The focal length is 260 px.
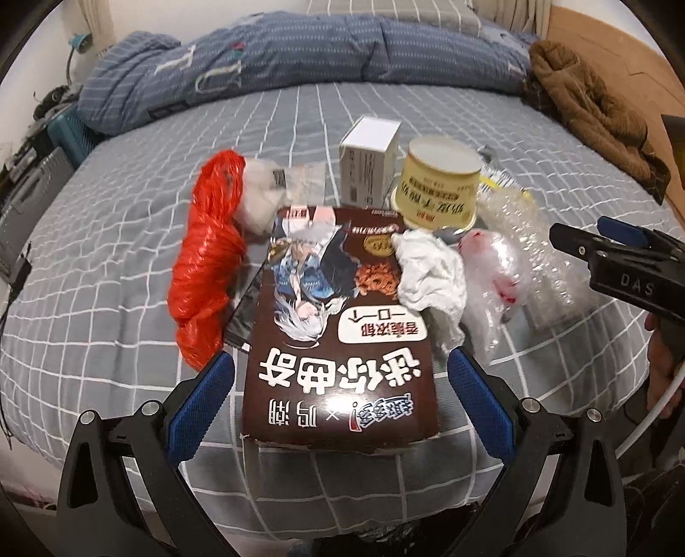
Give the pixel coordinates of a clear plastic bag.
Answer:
[492, 283]

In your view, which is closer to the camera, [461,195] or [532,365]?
[532,365]

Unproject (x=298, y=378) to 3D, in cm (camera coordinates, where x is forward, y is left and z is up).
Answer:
(11.3, 1.9, -4.4)

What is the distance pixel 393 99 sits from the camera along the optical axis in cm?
49.3

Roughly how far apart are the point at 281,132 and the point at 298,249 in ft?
1.063

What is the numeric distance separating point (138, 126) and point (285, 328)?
0.955 metres

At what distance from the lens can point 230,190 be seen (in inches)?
7.41

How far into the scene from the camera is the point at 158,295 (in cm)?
19.3

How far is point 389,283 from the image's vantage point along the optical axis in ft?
0.463

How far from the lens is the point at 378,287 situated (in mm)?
140

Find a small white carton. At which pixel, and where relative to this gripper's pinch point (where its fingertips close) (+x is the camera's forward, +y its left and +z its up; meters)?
(370, 163), offset (0.070, -0.026, 0.132)

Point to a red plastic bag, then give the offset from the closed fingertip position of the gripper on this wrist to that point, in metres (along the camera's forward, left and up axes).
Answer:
(206, 262), offset (0.031, 0.090, 0.048)

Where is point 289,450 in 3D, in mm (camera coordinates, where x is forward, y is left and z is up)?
(129, 30, -99)

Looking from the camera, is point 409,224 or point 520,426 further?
point 409,224

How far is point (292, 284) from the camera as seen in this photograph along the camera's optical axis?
14.1cm

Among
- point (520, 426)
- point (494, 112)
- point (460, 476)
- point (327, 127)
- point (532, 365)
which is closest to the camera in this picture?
point (520, 426)

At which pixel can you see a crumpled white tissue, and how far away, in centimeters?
[428,274], 13.7 centimeters

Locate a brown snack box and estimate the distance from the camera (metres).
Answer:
(338, 339), 0.123 metres

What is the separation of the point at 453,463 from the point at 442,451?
0.012 m

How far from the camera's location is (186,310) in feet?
0.496

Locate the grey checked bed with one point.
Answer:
[107, 266]

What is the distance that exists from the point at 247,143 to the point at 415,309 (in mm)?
376

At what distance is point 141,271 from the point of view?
21.0 centimetres
